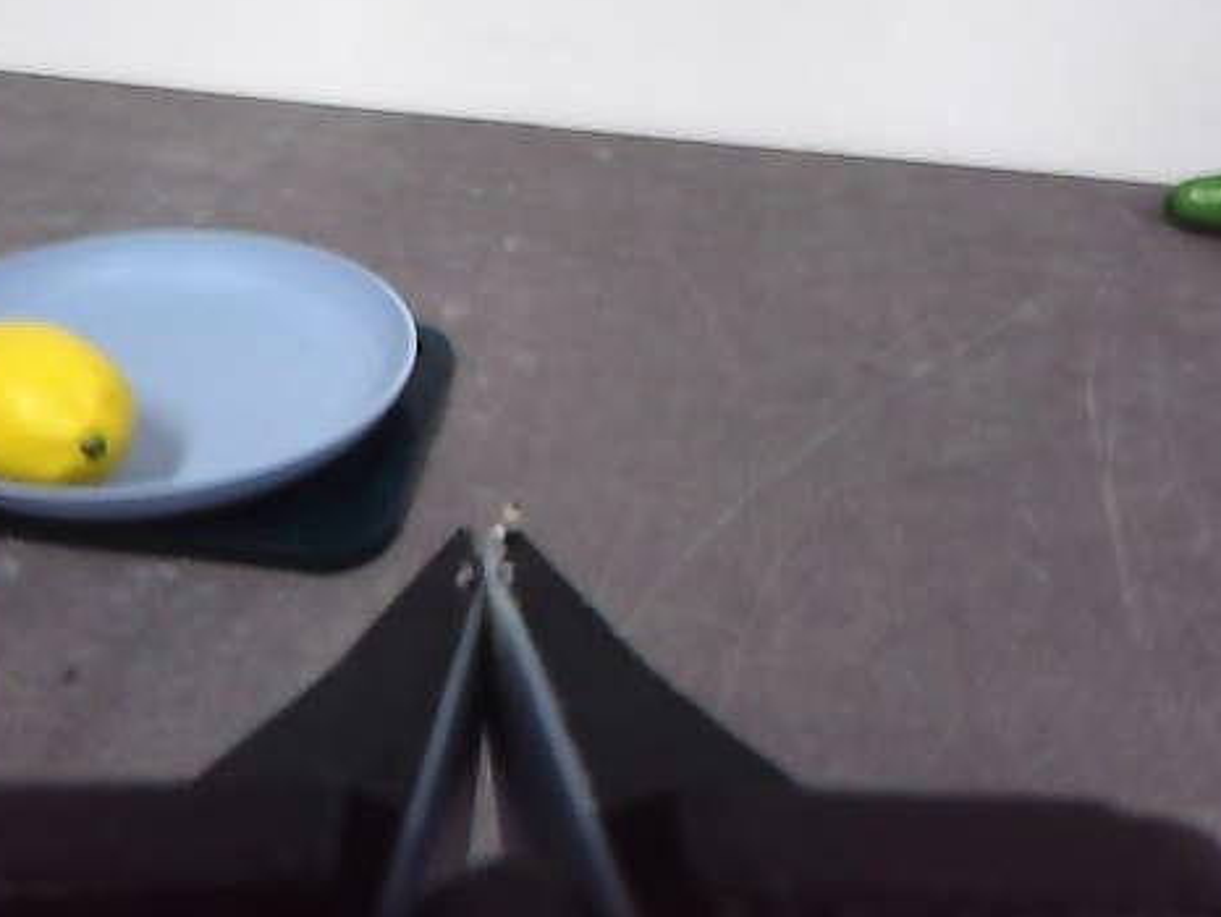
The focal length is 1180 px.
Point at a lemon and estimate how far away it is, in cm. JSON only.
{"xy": [32, 407], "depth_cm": 37.0}
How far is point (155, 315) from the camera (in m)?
0.501
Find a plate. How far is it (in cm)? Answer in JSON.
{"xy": [260, 347], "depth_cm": 48.6}
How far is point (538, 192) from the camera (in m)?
0.677
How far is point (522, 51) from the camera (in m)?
0.764
